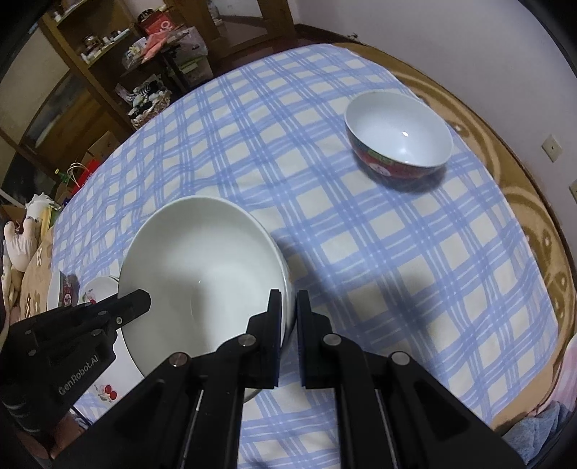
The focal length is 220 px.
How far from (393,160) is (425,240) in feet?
0.26

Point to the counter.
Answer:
(534, 202)

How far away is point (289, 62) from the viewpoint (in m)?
0.32

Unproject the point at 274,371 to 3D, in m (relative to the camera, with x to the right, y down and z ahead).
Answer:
(-0.004, 0.045, 0.067)

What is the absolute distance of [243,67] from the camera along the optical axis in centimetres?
34.8

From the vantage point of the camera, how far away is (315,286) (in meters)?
0.19

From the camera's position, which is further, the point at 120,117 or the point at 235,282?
the point at 120,117

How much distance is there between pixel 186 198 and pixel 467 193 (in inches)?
10.64

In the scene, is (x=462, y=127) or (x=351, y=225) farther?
(x=462, y=127)

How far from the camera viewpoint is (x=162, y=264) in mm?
158

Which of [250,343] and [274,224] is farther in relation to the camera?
[274,224]

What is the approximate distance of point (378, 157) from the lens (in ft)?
0.54

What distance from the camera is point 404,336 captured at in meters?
0.15

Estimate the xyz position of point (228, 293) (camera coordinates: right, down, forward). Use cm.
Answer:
(-4.7, 4.2, 16.7)

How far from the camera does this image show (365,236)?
0.19 meters

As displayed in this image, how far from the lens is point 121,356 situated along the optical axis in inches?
8.14

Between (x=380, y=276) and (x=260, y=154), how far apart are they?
0.19 m

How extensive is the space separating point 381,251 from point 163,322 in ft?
0.64
